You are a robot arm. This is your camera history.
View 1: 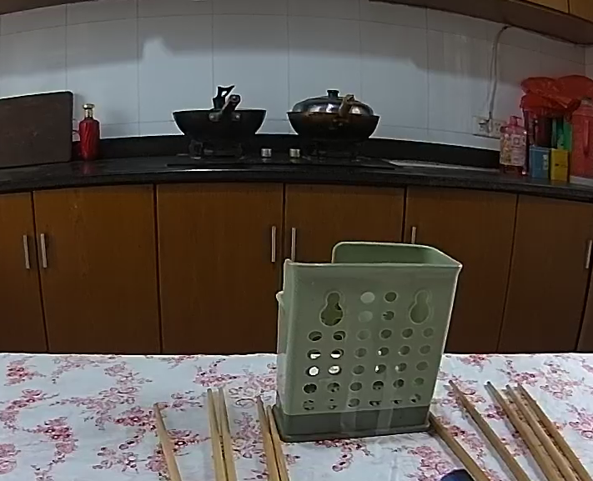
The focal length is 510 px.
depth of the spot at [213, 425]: 0.38 meters
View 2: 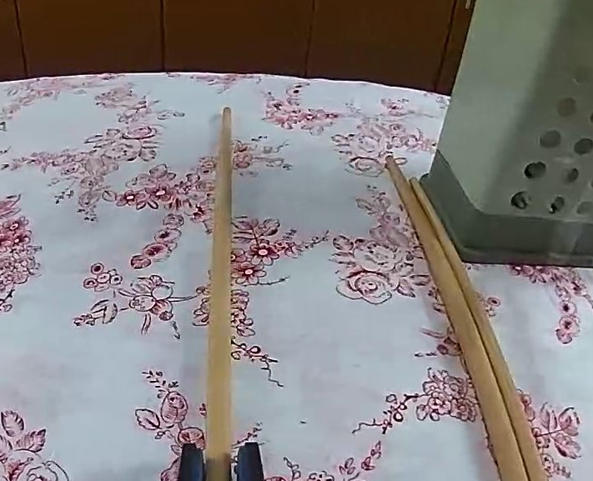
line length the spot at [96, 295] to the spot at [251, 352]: 0.06 meters
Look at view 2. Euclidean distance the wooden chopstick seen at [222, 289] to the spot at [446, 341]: 0.08 meters
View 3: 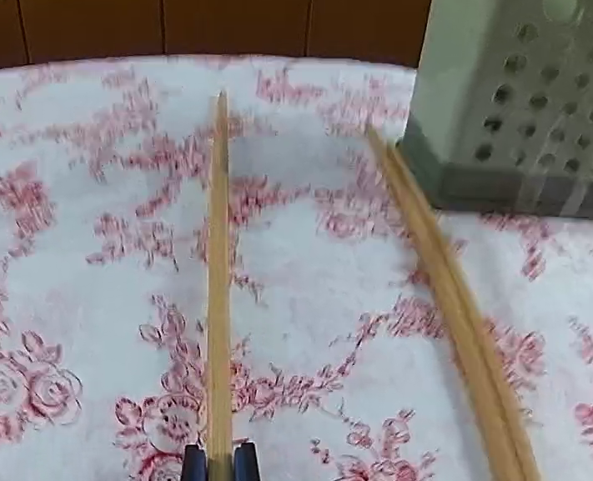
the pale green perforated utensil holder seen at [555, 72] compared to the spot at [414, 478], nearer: the spot at [414, 478]
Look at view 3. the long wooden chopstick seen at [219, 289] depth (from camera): 0.16 meters
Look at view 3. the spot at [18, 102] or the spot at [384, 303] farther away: the spot at [18, 102]
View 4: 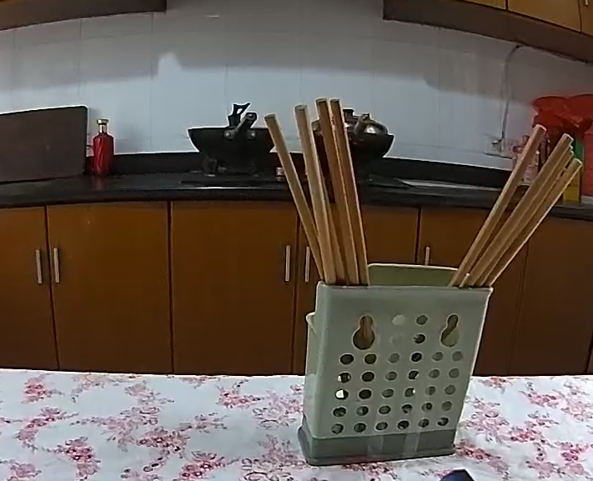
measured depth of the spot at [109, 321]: 1.50 meters
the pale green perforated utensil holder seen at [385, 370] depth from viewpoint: 0.36 meters
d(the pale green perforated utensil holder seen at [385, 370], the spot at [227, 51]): 1.85 meters
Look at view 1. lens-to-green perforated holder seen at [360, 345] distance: 0.37 meters
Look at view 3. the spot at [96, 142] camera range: 0.23 meters
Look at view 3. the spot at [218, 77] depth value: 0.30 meters
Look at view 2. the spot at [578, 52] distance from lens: 0.14 meters
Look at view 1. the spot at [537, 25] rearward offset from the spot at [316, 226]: 0.45 meters
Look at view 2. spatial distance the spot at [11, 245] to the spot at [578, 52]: 0.21 meters
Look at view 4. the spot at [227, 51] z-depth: 1.97 meters
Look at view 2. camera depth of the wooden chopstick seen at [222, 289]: 0.16 meters
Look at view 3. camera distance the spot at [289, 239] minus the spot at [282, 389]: 0.05 meters
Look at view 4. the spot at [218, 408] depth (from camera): 0.44 meters
